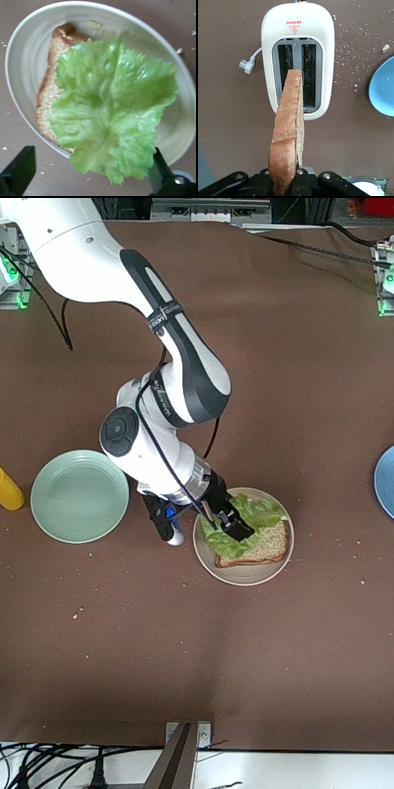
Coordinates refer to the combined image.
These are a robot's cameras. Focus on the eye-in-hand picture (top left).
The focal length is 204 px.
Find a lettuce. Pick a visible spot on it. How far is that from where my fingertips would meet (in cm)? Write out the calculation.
Where the fingertips would meet: at (93, 153), depth ~ 16.4 cm
Lettuce: at (111, 104), depth ~ 12.6 cm
Forward = object depth - fingertip depth = 12.6 - 16.4 = -3.8 cm
Right of the fingertips ~ 1.3 cm
Down from the fingertips ~ -4.4 cm
Total distance = sqrt(forward**2 + right**2 + down**2) = sqrt((-3.8)**2 + 1.3**2 + (-4.4)**2) = 6.0 cm
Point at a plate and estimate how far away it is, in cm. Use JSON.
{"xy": [21, 68], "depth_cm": 21.9}
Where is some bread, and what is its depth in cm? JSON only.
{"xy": [56, 52], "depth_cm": 18.4}
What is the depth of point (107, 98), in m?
0.126
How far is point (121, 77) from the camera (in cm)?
12.2
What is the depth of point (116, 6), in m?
0.169
